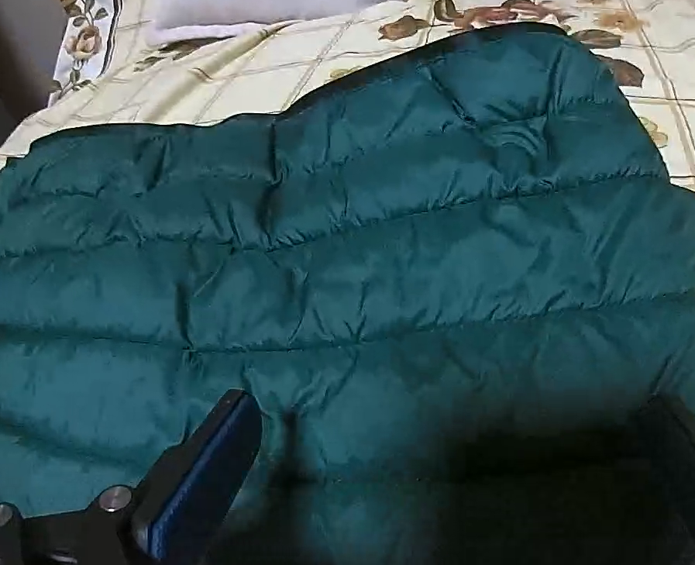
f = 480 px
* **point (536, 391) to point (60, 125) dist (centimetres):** 71.5
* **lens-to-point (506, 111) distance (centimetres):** 17.8
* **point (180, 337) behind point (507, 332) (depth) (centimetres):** 3.3
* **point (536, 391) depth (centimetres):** 12.5
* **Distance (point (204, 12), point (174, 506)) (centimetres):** 70.9
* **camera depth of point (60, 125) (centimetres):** 58.5
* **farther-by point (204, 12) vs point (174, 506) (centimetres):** 53.0
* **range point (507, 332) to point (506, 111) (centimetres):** 9.5
